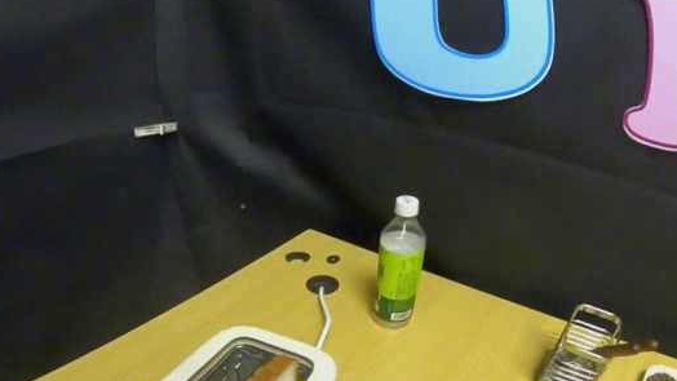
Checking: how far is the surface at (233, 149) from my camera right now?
91.0 centimeters
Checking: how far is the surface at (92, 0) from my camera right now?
68.9 centimeters
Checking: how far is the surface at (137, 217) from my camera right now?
86.0 centimeters
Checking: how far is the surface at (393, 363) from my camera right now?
49.4 centimeters
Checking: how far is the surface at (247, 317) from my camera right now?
57.0 centimeters
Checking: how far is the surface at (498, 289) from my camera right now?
69.7 centimeters
